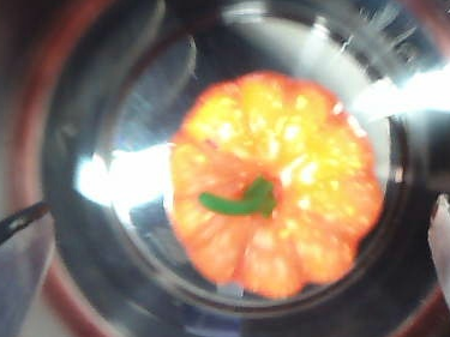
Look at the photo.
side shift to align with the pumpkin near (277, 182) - 1 centimetre to the right.
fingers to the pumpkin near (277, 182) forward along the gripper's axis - 4 centimetres.
